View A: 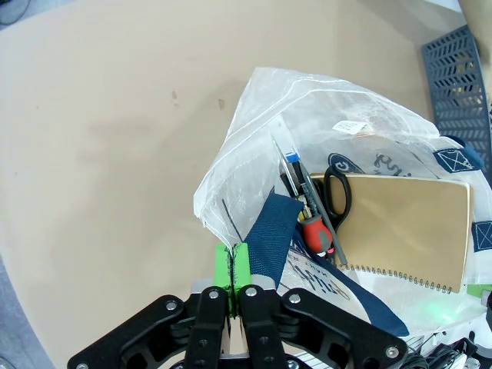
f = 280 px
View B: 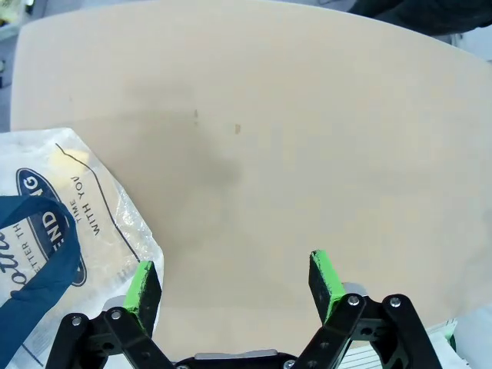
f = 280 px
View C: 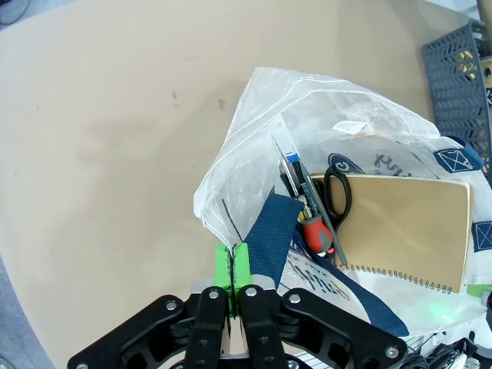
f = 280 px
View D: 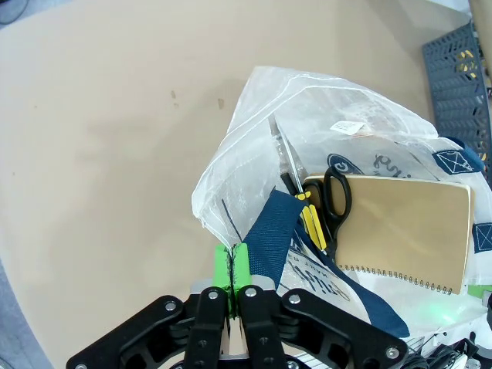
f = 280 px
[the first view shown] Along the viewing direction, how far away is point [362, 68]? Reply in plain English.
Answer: The estimated depth of point [362, 68] from the camera is 35.9 cm.
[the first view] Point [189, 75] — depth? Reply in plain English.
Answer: The depth of point [189, 75] is 32.0 cm.
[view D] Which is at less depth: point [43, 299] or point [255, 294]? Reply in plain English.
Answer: Comparing point [43, 299] and point [255, 294], the smaller distance from the camera belongs to point [255, 294].
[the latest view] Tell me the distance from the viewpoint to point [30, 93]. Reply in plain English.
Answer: The camera is separated from point [30, 93] by 28.2 cm.
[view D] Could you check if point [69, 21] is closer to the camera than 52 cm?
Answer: Yes.
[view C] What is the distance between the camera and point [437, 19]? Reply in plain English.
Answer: The camera depth at point [437, 19] is 37.4 cm.
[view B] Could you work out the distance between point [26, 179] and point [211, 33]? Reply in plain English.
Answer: The Euclidean distance from point [26, 179] to point [211, 33] measures 29.4 cm.
